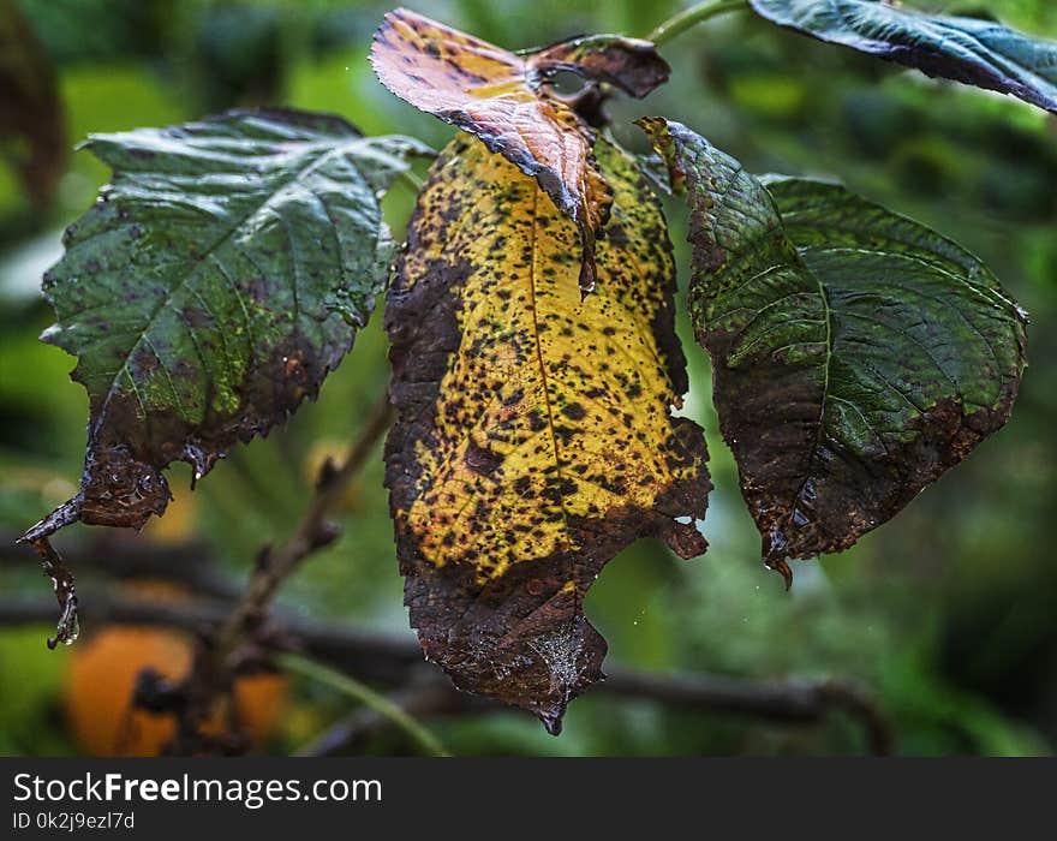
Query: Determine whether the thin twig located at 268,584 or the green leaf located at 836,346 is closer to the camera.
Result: The green leaf.
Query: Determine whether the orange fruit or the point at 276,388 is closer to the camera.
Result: The point at 276,388.
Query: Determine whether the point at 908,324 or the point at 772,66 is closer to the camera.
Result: The point at 908,324.
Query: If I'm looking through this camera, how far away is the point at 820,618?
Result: About 23.6 inches.
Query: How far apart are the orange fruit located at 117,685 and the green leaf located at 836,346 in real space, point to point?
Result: About 12.1 inches.
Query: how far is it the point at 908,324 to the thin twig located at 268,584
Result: About 5.5 inches.
